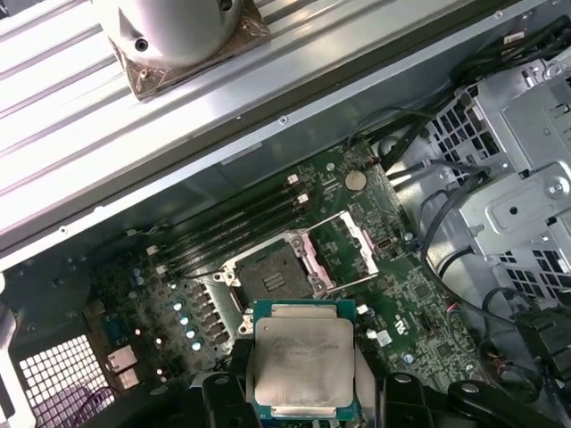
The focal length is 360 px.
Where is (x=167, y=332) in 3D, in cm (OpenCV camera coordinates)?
(-11.1, 10.9, 33.7)

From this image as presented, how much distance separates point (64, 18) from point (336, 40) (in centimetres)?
30.3

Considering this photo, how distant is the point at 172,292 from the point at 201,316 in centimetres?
3.6

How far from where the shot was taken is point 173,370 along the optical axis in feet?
1.09

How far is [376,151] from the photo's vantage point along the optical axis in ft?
1.20

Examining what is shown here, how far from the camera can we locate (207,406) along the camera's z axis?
100 millimetres

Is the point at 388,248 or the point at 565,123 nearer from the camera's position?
the point at 565,123

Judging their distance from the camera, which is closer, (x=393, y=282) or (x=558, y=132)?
(x=558, y=132)

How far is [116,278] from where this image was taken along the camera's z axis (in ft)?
1.12

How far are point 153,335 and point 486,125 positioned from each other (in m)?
0.34

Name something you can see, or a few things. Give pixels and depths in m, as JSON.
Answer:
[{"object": "thin silver cpu cover", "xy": [360, 242], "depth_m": 0.338}, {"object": "green circuit board", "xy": [412, 305], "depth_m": 0.335}, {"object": "small flat square cpu", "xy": [302, 364], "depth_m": 0.152}]

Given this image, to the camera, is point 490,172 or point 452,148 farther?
point 452,148

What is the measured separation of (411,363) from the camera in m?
0.33

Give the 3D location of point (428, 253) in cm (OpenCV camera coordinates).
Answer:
(14.4, 3.5, 35.1)

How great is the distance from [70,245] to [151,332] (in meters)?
0.12

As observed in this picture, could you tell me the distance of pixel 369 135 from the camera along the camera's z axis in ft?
1.18

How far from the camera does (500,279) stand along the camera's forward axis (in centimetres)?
35.2

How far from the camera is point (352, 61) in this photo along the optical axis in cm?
20.0
